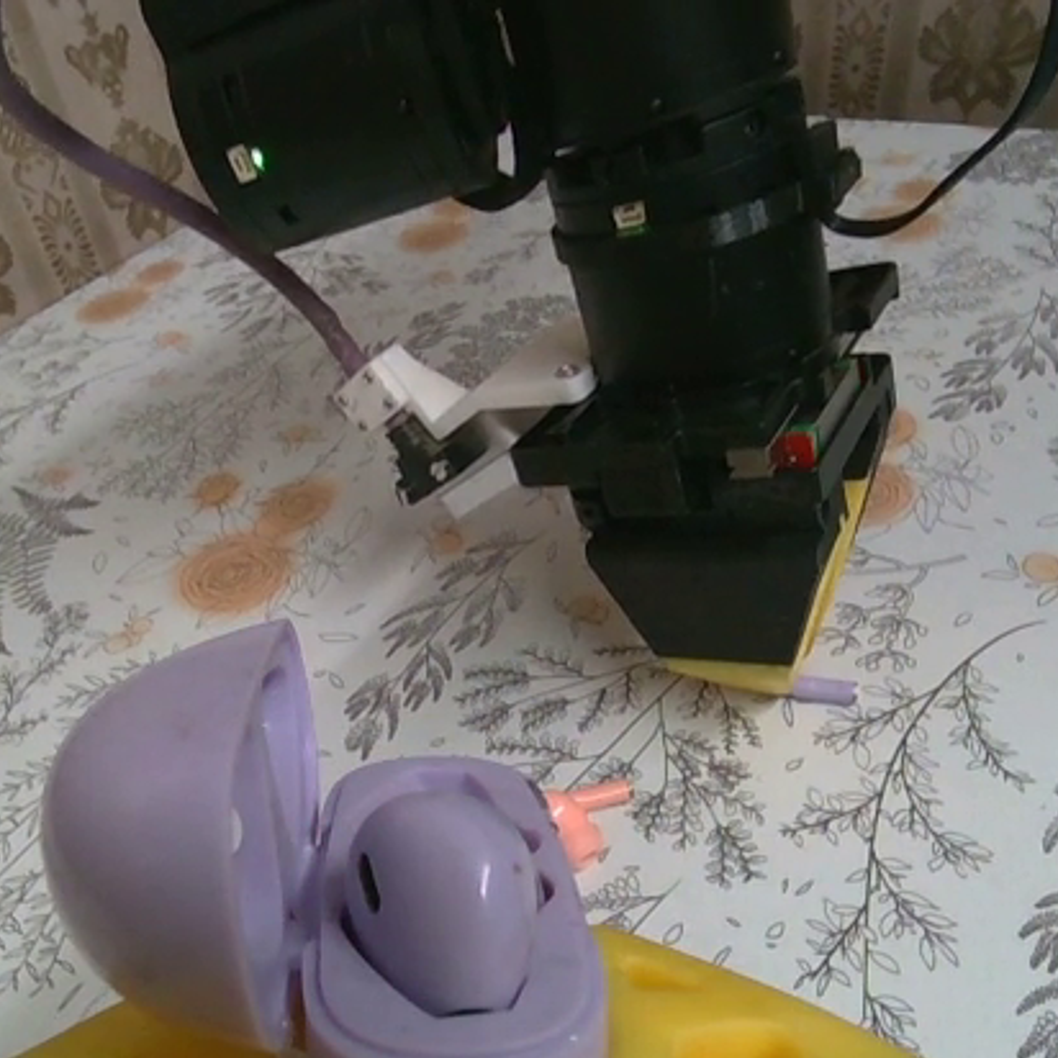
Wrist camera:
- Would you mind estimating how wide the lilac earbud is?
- 0.5 inches.
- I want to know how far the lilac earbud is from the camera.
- 2.4 inches.
